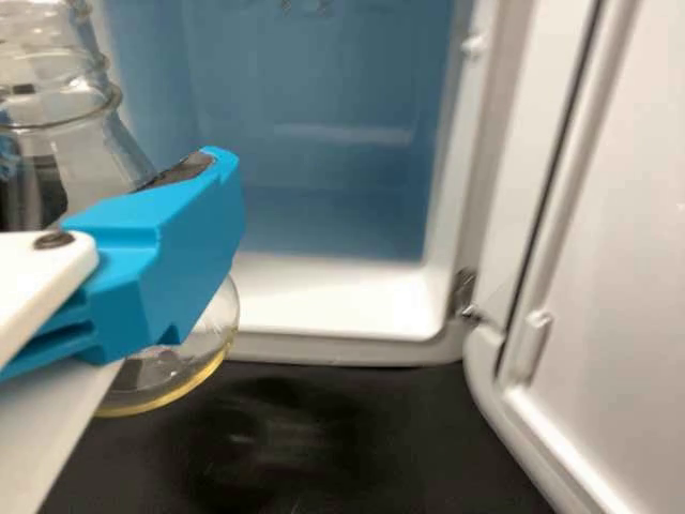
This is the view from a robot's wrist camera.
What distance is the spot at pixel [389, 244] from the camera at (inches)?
14.3

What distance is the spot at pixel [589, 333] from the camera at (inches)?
7.3

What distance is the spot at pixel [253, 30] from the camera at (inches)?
14.9

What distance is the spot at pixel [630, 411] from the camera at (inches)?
6.8

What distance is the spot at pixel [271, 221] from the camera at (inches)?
15.7

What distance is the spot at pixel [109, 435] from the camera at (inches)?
10.1

